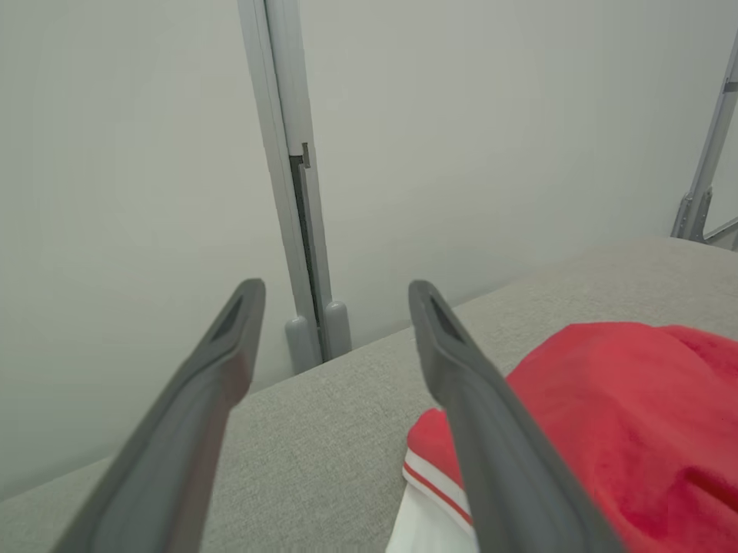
Camera distance of point (553, 524)?
[A] 11.0 centimetres
[B] 5.4 centimetres
B
Point (518, 52) is less than 80 centimetres from camera, true?
[A] No
[B] Yes
B
If I'm looking through this camera, how far away is point (593, 183)?
[A] 78.7 centimetres
[B] 211.2 centimetres
[C] 129.0 centimetres
[D] 48.1 centimetres
A
If I drew a straight line from point (518, 52) to point (1, 92), how long would it be?
[A] 135.4 centimetres
[B] 65.1 centimetres
B
Of the two, point (57, 41) and point (195, 292), which is closest to the camera?
[A] point (57, 41)
[B] point (195, 292)
A
Of the two, point (111, 359) and point (1, 92), which is closest to the camera?
[A] point (1, 92)
[B] point (111, 359)
A
